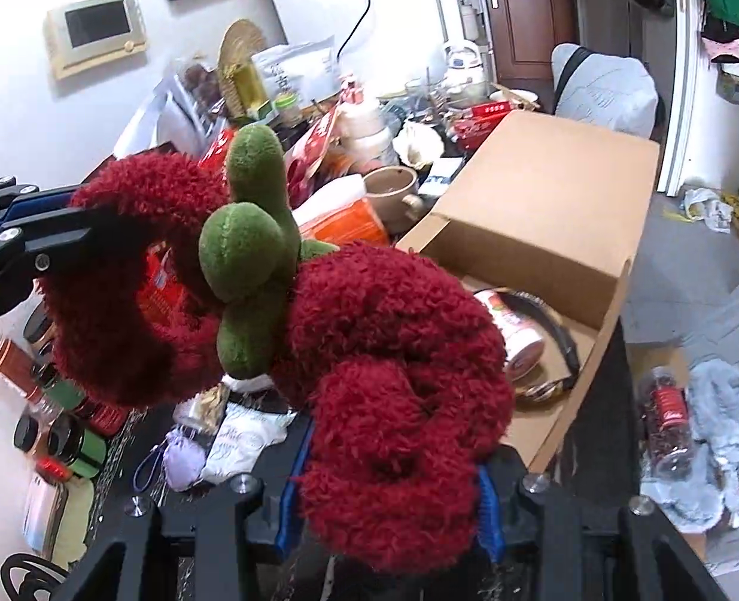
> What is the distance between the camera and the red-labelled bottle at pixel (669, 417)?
295 mm
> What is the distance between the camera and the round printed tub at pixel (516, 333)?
305 mm
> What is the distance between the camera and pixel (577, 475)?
246 mm
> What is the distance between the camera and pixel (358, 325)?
97 mm
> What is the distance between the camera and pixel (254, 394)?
405 mm
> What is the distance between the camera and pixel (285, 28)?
863 mm
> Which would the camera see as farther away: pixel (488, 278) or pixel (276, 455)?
Pixel (488, 278)
